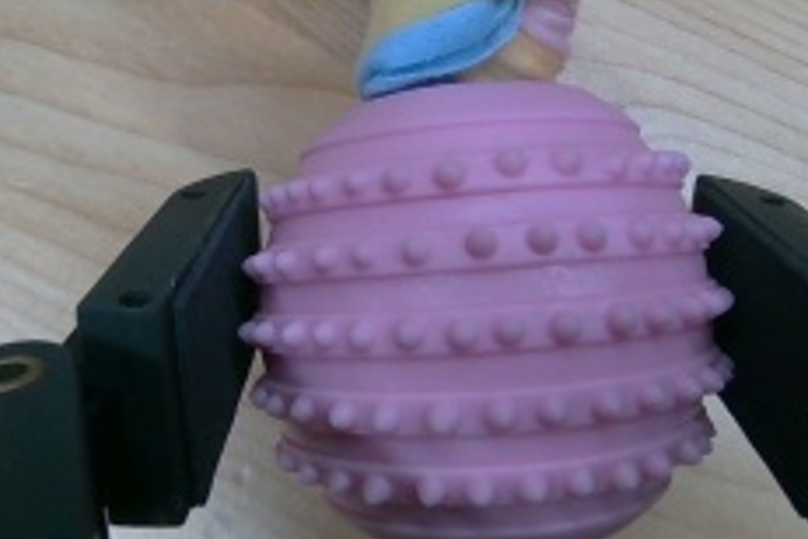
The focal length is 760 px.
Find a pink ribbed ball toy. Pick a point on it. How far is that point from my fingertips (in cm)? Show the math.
Where the fingertips would meet: pixel (471, 247), depth ~ 11.2 cm
Pink ribbed ball toy: pixel (477, 330), depth ~ 7.1 cm
Ahead = object depth - fingertip depth = 7.1 - 11.2 = -4.1 cm
Right of the fingertips ~ -0.3 cm
Down from the fingertips ~ 0.5 cm
Total distance = sqrt(ahead**2 + right**2 + down**2) = sqrt((-4.1)**2 + (-0.3)**2 + 0.5**2) = 4.1 cm
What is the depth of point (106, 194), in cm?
14.8
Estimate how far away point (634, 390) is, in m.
0.07
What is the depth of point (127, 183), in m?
0.15
